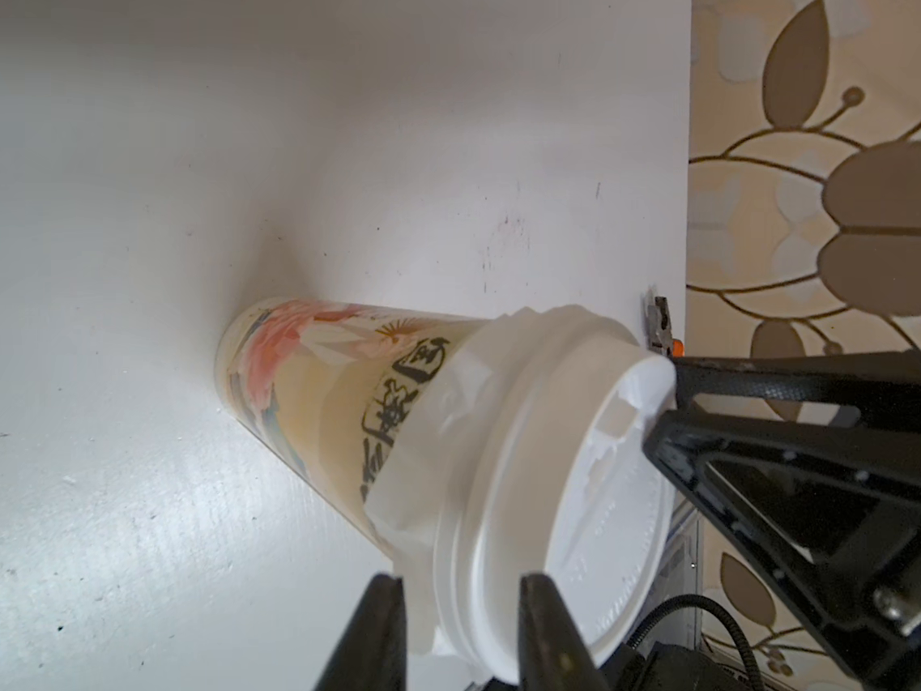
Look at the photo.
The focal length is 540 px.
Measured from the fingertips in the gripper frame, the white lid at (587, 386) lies 0.028 metres right, 0.015 metres up and 0.039 metres forward.
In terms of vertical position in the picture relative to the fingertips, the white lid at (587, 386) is further up.
